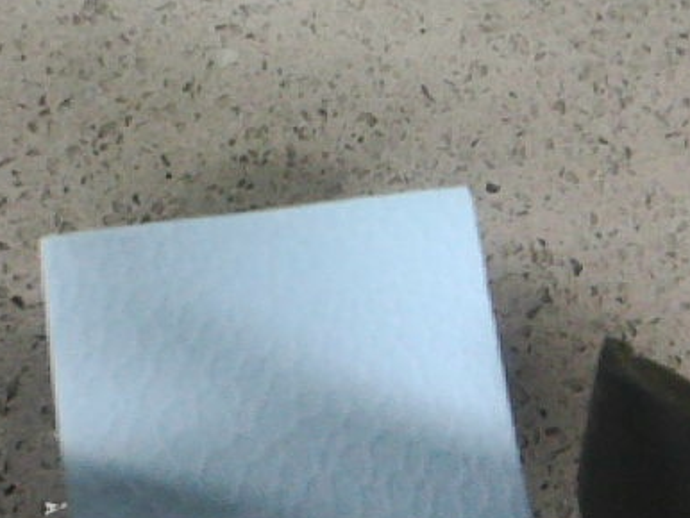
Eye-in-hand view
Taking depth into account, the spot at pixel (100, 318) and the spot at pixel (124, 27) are 4 in apart.
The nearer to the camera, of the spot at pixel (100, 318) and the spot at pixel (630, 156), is the spot at pixel (100, 318).
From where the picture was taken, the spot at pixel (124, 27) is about 7 in away.
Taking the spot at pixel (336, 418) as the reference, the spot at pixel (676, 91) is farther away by 4 in.
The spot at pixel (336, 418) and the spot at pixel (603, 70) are 5 in apart.
